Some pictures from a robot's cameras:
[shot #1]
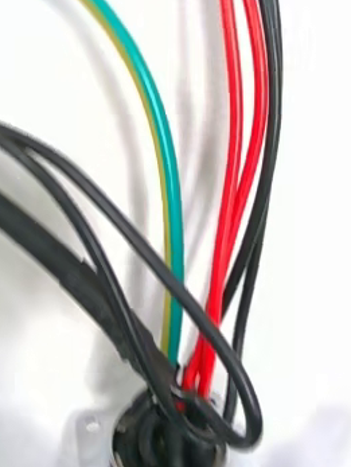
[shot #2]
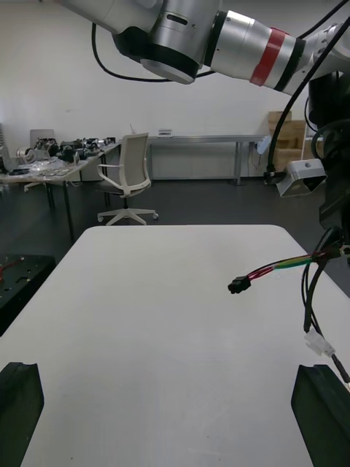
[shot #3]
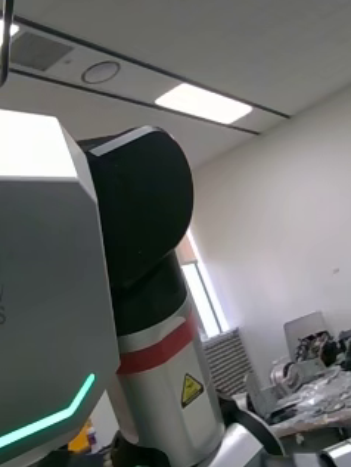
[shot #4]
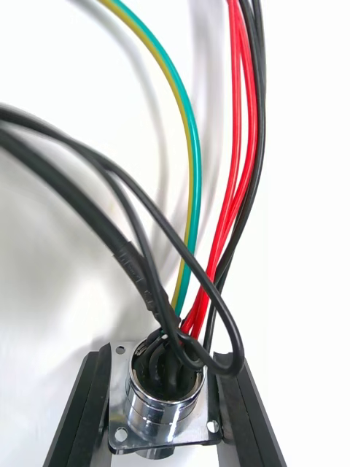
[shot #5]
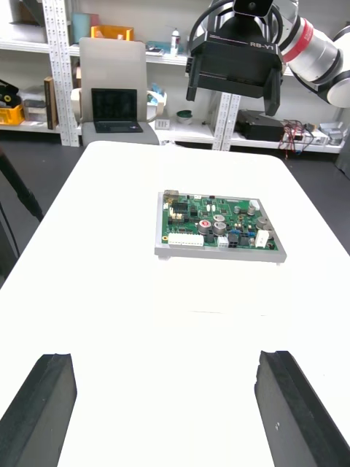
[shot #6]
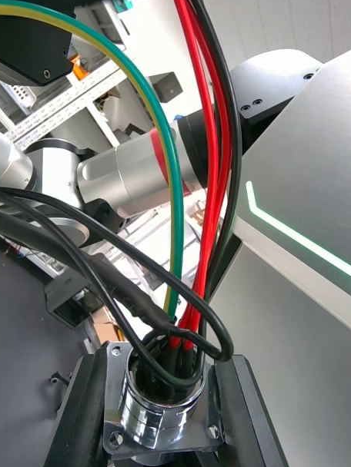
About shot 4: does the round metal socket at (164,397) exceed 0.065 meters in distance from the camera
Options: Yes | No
Yes

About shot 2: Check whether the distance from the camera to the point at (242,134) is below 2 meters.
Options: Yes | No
No

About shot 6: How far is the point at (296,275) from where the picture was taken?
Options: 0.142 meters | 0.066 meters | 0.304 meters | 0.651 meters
0.142 meters

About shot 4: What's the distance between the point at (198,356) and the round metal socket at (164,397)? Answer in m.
0.016 meters.

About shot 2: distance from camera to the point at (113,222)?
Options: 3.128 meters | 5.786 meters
3.128 meters

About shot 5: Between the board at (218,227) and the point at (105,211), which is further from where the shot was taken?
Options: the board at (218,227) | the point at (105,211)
the point at (105,211)

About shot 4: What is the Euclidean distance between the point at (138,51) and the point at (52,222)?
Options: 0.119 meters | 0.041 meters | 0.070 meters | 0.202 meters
0.070 meters

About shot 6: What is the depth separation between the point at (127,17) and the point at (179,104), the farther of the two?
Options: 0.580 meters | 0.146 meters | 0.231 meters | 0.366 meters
0.580 meters

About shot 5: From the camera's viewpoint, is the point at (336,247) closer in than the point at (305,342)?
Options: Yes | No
No

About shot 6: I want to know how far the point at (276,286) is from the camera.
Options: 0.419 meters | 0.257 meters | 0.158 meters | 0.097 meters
0.158 meters

